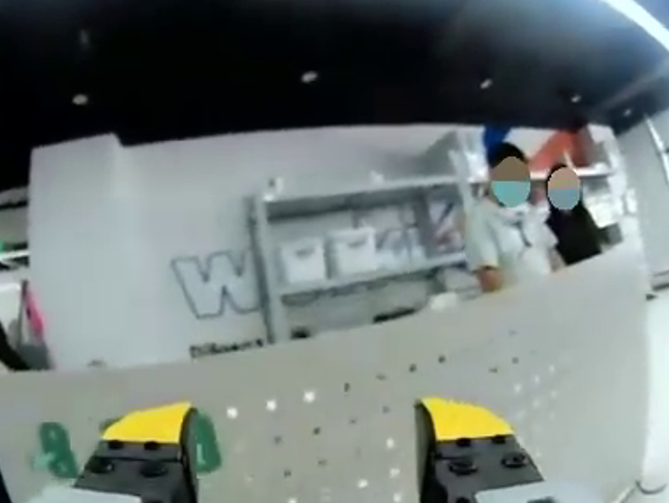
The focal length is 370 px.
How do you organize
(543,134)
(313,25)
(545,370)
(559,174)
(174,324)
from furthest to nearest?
(543,134)
(174,324)
(313,25)
(559,174)
(545,370)

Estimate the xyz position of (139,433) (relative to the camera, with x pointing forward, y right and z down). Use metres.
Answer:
(0.080, -0.050, 0.049)

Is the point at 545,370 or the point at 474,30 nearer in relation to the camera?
the point at 545,370

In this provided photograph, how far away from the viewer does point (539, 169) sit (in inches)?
142.42

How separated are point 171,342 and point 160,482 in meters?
2.613

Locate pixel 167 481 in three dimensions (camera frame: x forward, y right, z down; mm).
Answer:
(66, -36, 52)

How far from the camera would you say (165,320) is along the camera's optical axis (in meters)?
2.384

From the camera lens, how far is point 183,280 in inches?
97.66

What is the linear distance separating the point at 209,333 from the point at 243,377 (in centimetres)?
243.3

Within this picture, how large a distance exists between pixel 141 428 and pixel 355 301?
8.623ft

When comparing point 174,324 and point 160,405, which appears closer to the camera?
point 160,405

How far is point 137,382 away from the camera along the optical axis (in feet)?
0.661

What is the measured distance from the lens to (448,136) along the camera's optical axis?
9.240 feet

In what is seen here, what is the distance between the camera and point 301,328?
2.514m

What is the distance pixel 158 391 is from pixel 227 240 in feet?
8.242

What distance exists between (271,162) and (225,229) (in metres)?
0.641

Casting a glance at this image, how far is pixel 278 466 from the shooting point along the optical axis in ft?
0.719

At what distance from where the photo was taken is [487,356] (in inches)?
11.03

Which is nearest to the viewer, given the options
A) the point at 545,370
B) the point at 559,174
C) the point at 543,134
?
the point at 545,370

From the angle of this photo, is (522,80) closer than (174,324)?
No

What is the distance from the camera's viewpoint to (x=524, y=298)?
0.992 ft

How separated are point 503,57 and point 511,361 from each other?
10.206 ft

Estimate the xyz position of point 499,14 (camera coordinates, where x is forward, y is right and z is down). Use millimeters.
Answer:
(2138, 1258, -1691)
